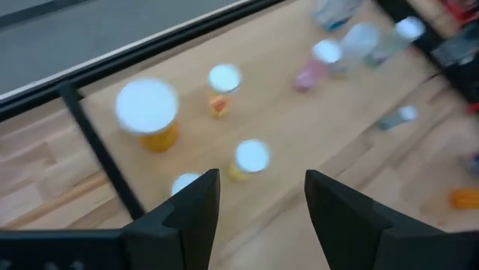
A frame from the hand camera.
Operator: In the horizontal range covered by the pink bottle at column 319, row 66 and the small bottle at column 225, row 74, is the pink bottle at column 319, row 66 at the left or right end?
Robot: right
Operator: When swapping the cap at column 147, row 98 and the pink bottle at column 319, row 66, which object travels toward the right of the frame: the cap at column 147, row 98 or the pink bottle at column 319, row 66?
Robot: the cap
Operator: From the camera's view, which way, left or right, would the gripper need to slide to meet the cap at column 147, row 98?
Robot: left
